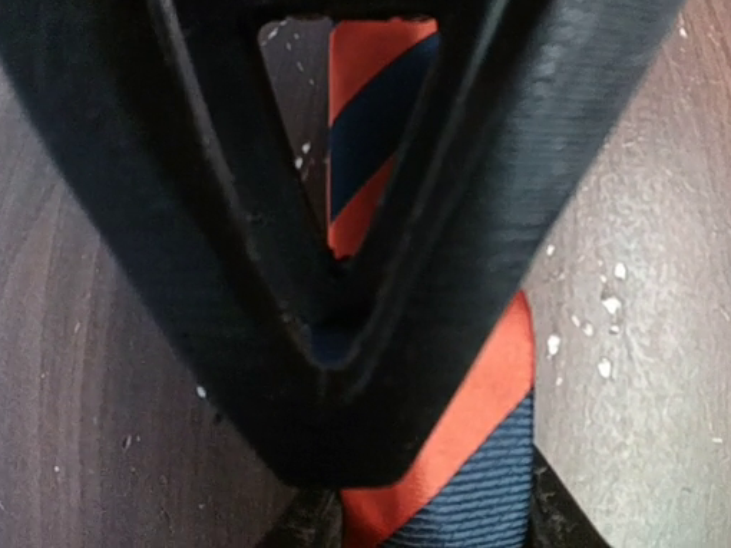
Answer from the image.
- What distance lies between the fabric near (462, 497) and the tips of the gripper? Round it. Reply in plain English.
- The gap is 0.03 meters.
